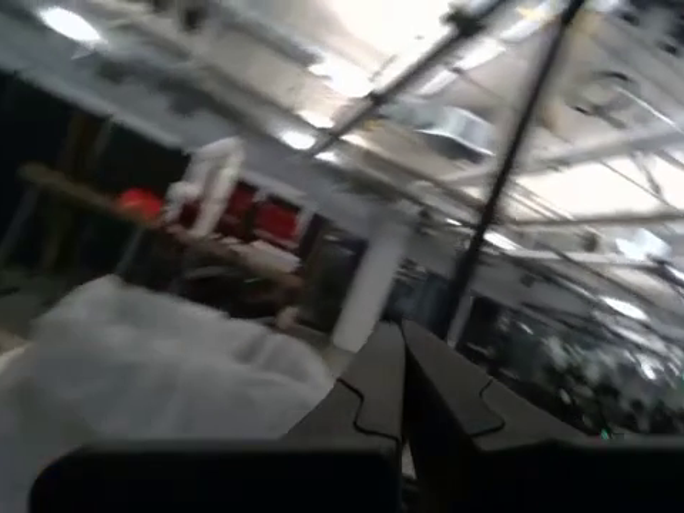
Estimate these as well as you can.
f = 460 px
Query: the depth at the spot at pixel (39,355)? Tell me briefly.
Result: It's about 0.27 metres away.
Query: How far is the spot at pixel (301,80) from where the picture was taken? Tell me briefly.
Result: It's roughly 4.44 metres from the lens.
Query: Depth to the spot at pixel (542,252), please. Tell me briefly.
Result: Roughly 5.01 metres.
